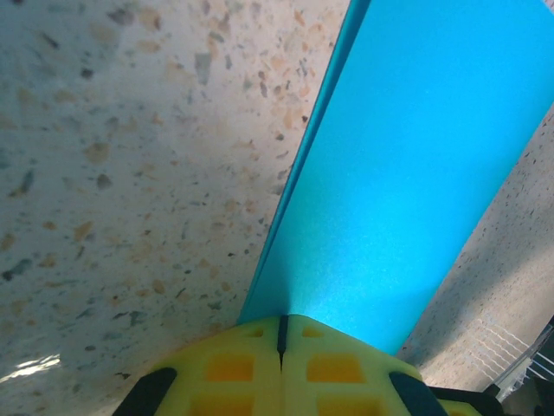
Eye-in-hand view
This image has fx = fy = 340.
Question: Between point 540,237 and the sheet at 407,174, what's closest to the camera?
[A] point 540,237
[B] the sheet at 407,174
Answer: [B] the sheet at 407,174

Question: What's the depth of point 220,186 in this frame?
[A] 6.2 in
[B] 2.4 in
[C] 3.9 in
[D] 1.5 in
Answer: [B] 2.4 in

Question: So which is further, point 312,403 or point 388,104?
[A] point 312,403
[B] point 388,104
Answer: [B] point 388,104

Question: camera to point 295,322 distance pls
[A] 1.8 in
[B] 3.2 in
[C] 5.9 in
[D] 10.7 in
Answer: [B] 3.2 in

